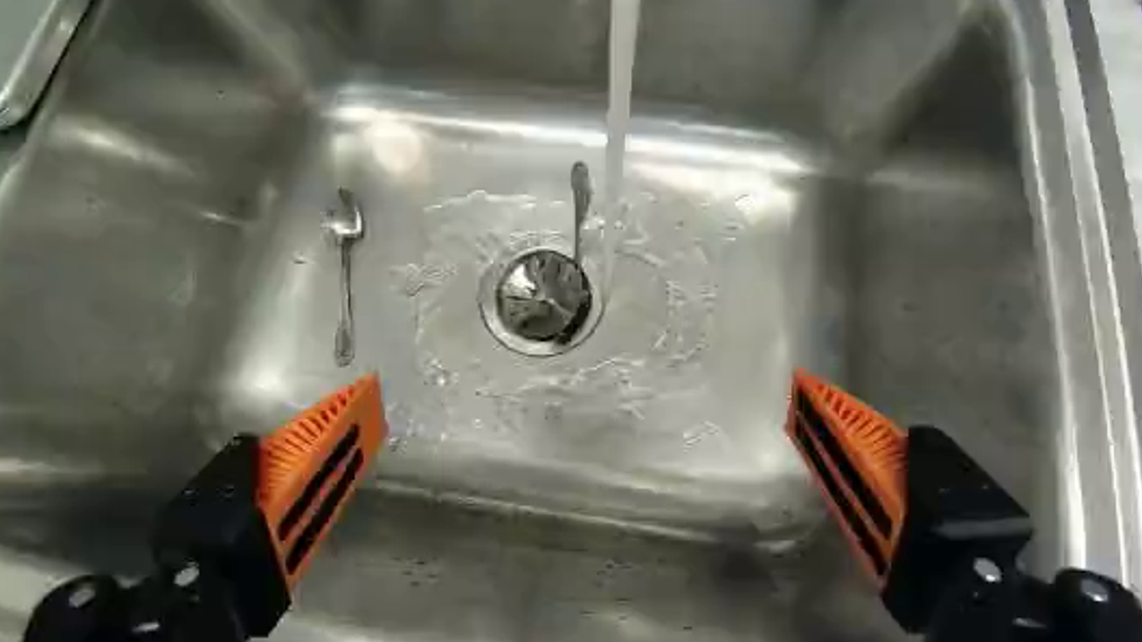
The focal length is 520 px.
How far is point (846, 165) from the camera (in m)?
0.44
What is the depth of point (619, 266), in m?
0.48
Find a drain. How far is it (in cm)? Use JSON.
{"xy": [541, 305], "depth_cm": 47.1}
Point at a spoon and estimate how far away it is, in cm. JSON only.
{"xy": [342, 219], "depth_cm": 47.5}
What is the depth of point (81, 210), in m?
0.30
